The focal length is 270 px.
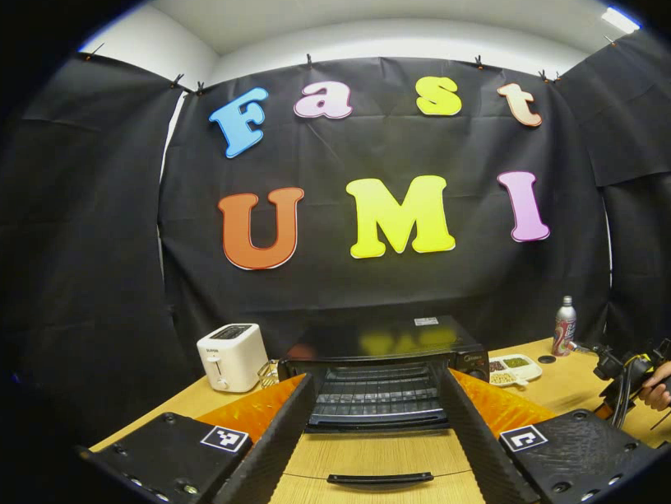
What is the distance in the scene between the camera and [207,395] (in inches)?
21.11

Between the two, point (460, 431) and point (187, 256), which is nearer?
point (460, 431)

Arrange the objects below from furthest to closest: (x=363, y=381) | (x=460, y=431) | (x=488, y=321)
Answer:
(x=488, y=321) → (x=363, y=381) → (x=460, y=431)

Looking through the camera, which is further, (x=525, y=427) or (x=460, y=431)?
(x=460, y=431)

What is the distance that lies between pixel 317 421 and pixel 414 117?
1.135m

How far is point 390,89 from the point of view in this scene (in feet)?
2.954

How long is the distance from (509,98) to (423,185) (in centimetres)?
68.8

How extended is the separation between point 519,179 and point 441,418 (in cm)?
95.2

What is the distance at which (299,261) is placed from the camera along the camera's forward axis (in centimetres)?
89.8

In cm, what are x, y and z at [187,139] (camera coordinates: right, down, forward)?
(-68.6, -56.0, 93.2)

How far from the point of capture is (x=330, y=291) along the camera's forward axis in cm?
87.6

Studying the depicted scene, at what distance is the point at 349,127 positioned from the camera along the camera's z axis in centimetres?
91.7

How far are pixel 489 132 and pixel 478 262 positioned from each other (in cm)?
61.0

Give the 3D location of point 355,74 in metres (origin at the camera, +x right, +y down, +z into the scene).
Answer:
(0.042, -0.890, 0.911)

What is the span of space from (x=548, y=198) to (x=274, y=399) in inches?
43.99

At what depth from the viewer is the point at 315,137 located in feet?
3.036

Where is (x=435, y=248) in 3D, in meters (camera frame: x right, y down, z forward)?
(0.340, -0.016, 0.851)

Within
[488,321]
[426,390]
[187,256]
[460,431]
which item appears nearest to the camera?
[460,431]

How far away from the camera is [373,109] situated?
35.81 inches

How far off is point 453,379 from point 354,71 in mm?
1273

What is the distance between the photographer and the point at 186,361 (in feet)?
2.781

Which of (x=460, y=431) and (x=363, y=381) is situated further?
(x=363, y=381)

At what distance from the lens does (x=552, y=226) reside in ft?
2.473
